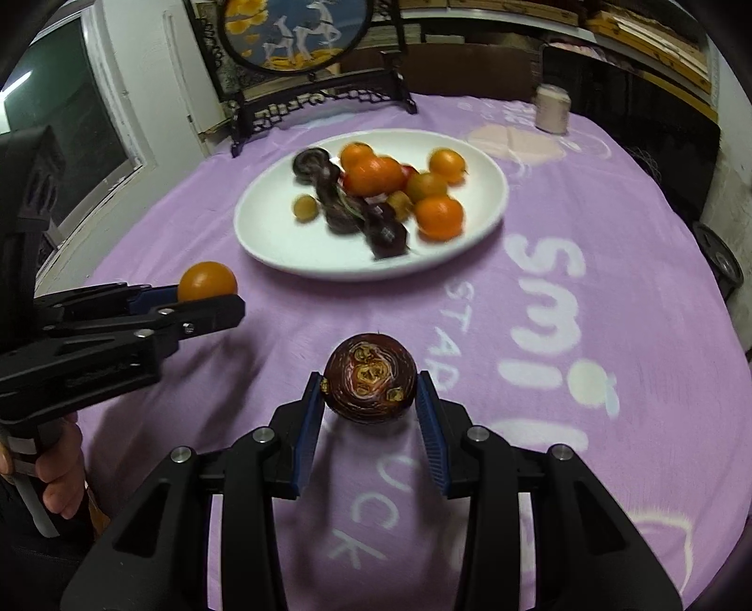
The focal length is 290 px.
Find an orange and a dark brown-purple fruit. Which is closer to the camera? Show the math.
Orange: at (206, 280), depth ≈ 13.9 cm
Dark brown-purple fruit: at (371, 385), depth ≈ 11.0 cm
Compare the depths: 11.0 < 13.9
Answer: dark brown-purple fruit
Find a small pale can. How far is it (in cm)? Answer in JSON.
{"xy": [554, 108], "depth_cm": 33.7}
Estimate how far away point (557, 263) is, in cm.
19.5
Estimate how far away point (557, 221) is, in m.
0.224
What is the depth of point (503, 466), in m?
0.062
